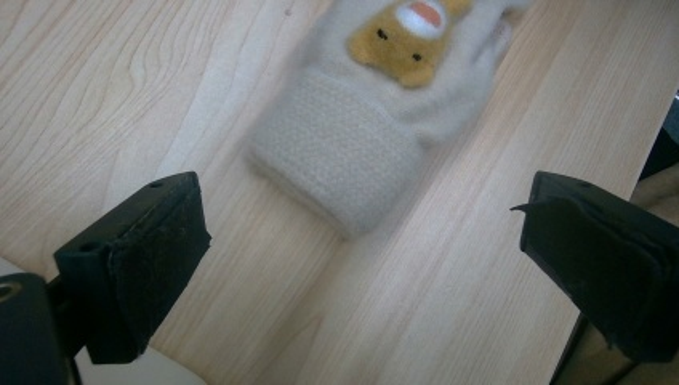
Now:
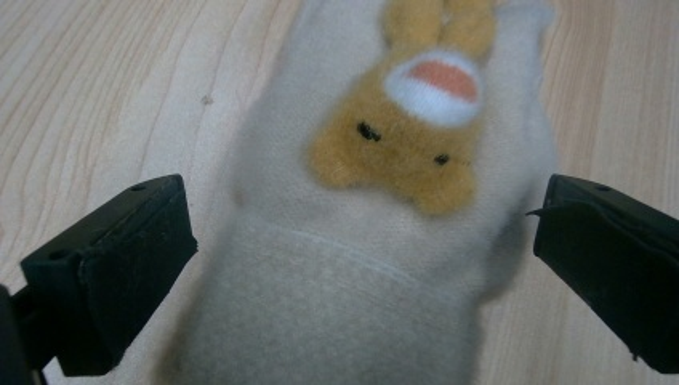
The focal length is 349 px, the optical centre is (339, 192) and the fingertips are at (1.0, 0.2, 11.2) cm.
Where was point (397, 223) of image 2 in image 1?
[387, 87]
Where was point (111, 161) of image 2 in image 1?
[225, 37]
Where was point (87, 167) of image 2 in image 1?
[210, 38]
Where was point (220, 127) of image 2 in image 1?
[293, 30]
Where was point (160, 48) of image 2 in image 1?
out of view
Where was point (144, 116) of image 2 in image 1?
[248, 14]
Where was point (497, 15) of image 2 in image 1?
out of view
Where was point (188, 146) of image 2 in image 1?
[272, 39]
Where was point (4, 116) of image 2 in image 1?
out of view
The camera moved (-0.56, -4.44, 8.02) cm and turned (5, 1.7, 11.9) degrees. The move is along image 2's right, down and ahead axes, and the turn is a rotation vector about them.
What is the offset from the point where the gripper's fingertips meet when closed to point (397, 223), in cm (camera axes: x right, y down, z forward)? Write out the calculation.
Same point in image 1: (387, 87)
Lens distortion: small
With the camera's turn undone = (387, 87) rotated by (-5, -1.7, -11.9) degrees = (357, 113)
Parallax in y = 113 - 223 = -110 px
Pixels from centre = 113 - 192 = -79 px
Depth = (focal length · move down - pixels from centre · move ahead) / parallax = (349 · (-4.44) - (-79) · 8.02) / (-110) = (-1549.56 - (-633.58)) / (-110) = -915.98 / (-110) = 8.3 cm
Right of the camera = (x - centre x) · depth / focal length = (397 - 339) · 8.3 / 349 = 1.4 cm
Down from the camera = (y - centre y) · depth / focal length = (223 - 192) · 8.3 / 349 = 0.7 cm
From the fingertips = (right, down, depth) - fingertips = (1.4, 0.7, 8.3) - (1.0, 0.2, 11.2) = (0.4, 0.5, -2.9) cm
Would the fingertips close on that exact spot? maybe
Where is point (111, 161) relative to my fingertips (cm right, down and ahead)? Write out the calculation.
Same point in image 1: (225, 37)
Lens distortion: small
With the camera's turn undone = (225, 37) rotated by (-5, -1.7, -11.9) degrees = (191, 97)
Parallax in x = 191 - 111 = 80 px
Pixels from centre = 191 - 339 = -148 px
Depth = (focal length · move right - pixels from centre · move ahead) / parallax = (349 · (-0.56) - (-148) · 8.02) / 80 = (-195.44 - (-1186.96)) / 80 = 991.52 / 80 = 12.4 cm
Right of the camera = (x - centre x) · depth / focal length = (111 - 339) · 12.4 / 349 = -8.1 cm
Down from the camera = (y - centre y) · depth / focal length = (161 - 192) · 12.4 / 349 = -1.1 cm
From the fingertips = (right, down, depth) - fingertips = (-8.1, -1.1, 12.4) - (1.0, 0.2, 11.2) = (-9.1, -1.3, 1.2) cm
Would the fingertips close on that exact spot? no
